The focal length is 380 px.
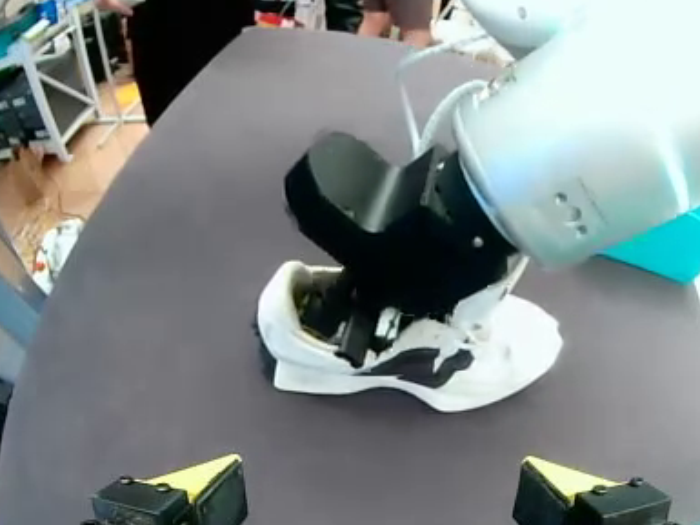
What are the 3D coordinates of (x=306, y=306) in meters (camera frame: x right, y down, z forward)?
(-0.033, 0.032, 0.285)

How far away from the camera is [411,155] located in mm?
548

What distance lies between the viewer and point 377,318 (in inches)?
8.66

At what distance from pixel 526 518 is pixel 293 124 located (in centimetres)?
58.2

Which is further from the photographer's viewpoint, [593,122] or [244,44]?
[244,44]

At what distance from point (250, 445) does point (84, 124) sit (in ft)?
7.749

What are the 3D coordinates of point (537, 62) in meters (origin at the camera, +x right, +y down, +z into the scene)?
(0.072, -0.085, 0.127)

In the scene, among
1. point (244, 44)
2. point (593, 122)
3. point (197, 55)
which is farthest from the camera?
point (197, 55)

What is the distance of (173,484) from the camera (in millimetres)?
78

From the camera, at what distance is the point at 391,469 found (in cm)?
29.8

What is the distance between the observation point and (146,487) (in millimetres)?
70

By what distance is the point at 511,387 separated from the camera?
31.6 cm

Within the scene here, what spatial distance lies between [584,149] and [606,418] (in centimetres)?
37.0

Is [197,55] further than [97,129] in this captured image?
No

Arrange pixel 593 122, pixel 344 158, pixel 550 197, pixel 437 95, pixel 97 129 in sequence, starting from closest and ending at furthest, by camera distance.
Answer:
pixel 593 122
pixel 550 197
pixel 344 158
pixel 437 95
pixel 97 129

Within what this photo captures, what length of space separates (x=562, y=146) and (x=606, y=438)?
373 millimetres

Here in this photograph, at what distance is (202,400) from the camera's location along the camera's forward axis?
319 mm

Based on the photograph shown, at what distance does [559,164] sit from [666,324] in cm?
51.3

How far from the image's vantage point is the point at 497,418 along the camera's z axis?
332mm

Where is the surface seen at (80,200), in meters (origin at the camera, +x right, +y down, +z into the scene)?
(-1.239, -0.338, 1.439)

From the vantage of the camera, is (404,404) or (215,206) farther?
(215,206)

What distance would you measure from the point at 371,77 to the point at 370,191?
59.0cm

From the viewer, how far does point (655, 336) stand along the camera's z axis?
1.347 ft
